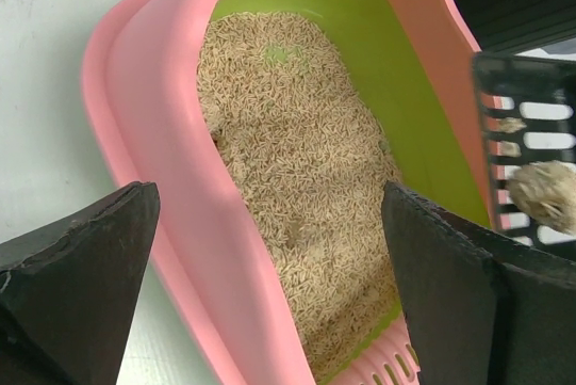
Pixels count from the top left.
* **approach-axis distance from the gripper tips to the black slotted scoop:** 6.1cm.
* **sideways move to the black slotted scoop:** 13.7cm to the right.
